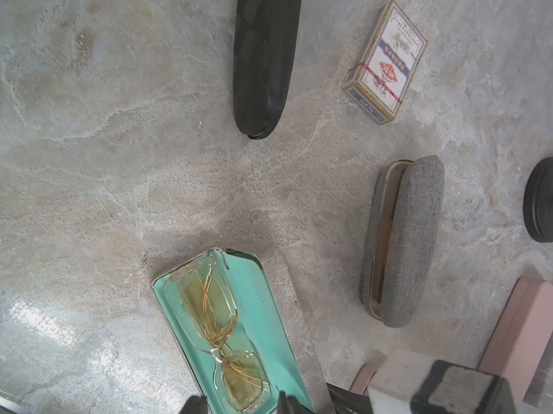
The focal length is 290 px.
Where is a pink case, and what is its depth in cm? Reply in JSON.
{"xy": [518, 340], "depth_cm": 38.2}
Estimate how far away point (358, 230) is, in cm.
31.0
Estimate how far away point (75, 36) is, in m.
0.204
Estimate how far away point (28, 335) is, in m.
0.212
